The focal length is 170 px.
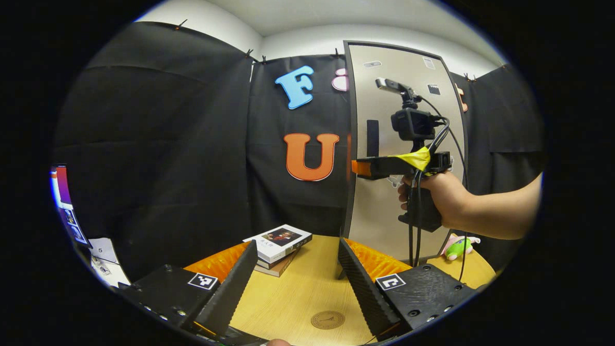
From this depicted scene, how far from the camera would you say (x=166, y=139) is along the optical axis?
0.513m

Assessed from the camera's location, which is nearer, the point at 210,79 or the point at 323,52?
the point at 210,79

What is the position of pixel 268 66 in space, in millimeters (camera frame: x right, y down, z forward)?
(-274, -862, 925)

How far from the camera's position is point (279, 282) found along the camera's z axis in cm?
45.2

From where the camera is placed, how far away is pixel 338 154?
0.854 meters

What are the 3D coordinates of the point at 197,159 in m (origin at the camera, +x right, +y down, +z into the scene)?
(-0.526, -0.070, 0.664)

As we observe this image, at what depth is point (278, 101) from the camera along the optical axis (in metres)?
0.927

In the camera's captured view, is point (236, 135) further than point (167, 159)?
Yes

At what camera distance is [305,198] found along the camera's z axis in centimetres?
89.4

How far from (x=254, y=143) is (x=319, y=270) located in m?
0.823

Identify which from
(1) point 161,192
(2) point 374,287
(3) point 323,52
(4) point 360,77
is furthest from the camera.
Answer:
(3) point 323,52

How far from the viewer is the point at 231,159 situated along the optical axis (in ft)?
2.736

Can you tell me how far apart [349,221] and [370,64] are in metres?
0.517

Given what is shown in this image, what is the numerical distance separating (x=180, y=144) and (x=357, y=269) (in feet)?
2.666

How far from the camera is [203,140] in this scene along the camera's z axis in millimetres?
680

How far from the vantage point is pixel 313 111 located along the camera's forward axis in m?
0.882

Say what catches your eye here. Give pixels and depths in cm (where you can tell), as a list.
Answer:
- wooden table (289, 297)
- coaster (328, 320)
- handle (372, 138): 38.6 cm

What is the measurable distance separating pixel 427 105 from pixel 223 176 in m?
0.939
